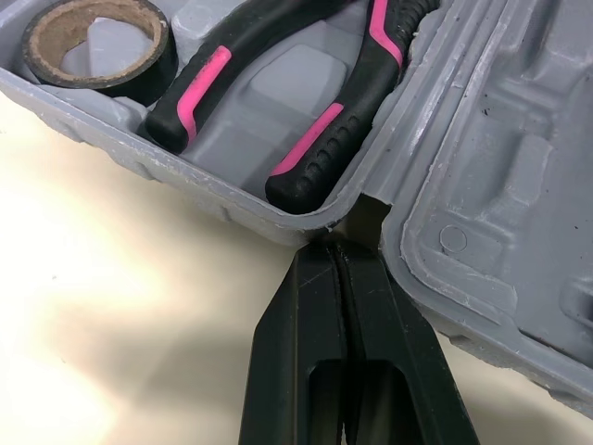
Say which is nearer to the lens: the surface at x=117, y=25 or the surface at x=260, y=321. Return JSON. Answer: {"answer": "surface at x=260, y=321"}
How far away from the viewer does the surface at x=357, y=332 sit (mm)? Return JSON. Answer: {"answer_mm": 61}
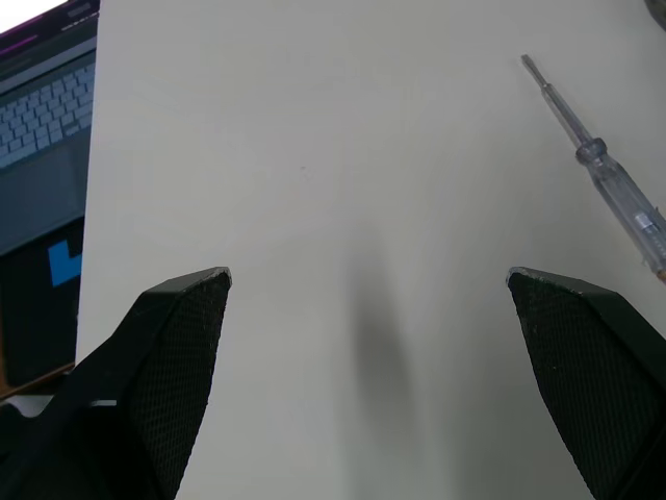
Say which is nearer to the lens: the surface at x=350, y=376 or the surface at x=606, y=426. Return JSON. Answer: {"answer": "surface at x=606, y=426"}
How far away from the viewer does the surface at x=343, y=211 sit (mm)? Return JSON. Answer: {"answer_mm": 194}
